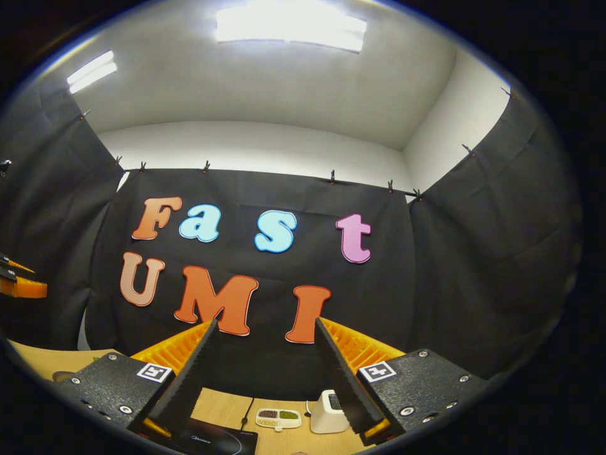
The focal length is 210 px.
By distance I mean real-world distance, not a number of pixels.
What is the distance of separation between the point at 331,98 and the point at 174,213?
2.05 m

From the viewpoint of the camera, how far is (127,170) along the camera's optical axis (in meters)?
0.97

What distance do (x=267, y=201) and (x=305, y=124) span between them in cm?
185.7

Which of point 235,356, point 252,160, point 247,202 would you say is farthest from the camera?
point 252,160

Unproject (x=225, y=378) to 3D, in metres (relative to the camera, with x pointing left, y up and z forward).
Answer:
(0.280, -0.686, 0.578)

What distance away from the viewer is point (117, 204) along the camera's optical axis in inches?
33.73

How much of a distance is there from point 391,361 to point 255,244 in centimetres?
79.6

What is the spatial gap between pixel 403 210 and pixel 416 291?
0.47m

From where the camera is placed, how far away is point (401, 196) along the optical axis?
3.490ft

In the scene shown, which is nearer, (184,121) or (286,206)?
(286,206)

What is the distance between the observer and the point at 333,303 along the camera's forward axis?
775 mm

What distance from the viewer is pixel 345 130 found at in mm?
2281

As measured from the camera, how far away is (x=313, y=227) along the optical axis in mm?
899

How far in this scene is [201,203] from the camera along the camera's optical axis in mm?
902

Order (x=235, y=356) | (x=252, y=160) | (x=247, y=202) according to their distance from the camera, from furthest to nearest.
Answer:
(x=252, y=160) → (x=247, y=202) → (x=235, y=356)

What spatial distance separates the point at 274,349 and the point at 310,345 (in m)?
0.14

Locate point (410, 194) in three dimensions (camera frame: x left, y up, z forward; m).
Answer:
(-0.632, 0.224, 1.083)

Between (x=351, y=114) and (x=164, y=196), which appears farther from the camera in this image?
(x=351, y=114)

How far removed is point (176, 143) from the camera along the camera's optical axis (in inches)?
72.59

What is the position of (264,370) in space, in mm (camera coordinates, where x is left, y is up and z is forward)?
(119, -627, 621)

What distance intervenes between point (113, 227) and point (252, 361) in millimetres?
1074

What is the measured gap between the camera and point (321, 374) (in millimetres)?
635

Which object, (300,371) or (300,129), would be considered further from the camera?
(300,129)
